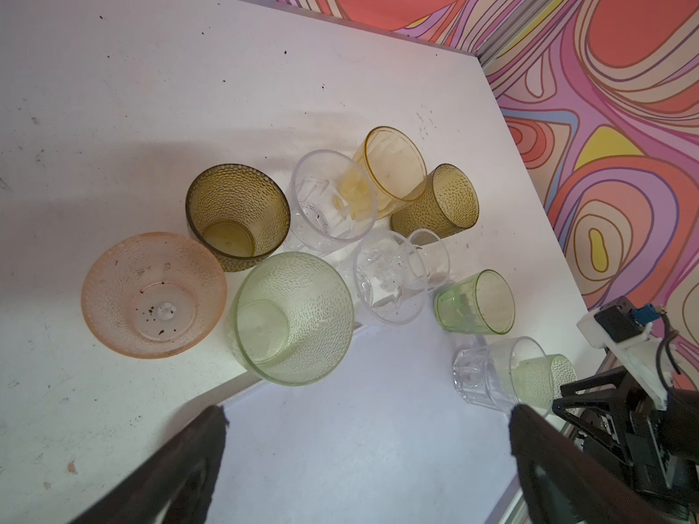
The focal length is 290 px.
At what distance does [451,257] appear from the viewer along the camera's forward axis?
446mm

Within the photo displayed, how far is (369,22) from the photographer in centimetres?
52.2

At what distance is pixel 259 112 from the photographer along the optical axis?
34.9cm

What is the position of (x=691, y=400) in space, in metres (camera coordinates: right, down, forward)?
(0.306, 0.116, 0.245)

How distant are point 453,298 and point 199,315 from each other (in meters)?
0.279

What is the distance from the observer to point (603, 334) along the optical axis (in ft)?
0.909

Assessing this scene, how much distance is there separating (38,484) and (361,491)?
0.787 feet

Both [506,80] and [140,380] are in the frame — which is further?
[506,80]

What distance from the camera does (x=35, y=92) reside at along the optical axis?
0.826 feet

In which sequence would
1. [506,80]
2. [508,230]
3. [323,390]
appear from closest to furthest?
1. [323,390]
2. [508,230]
3. [506,80]

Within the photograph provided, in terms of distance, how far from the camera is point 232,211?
280mm

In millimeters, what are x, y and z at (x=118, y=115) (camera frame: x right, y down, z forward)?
(-207, -124, 276)

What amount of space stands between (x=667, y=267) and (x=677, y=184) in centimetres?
14.7

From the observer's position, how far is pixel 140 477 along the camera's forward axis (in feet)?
0.226

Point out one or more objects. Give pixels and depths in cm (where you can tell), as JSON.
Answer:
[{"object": "small smooth green glass", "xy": [474, 301]}, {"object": "pink dimpled tumbler", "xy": [154, 295], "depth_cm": 24.9}]

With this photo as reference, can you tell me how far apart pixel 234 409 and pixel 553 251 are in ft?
2.168

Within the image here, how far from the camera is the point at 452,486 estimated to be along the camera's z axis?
34.0 centimetres

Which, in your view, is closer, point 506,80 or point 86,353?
point 86,353
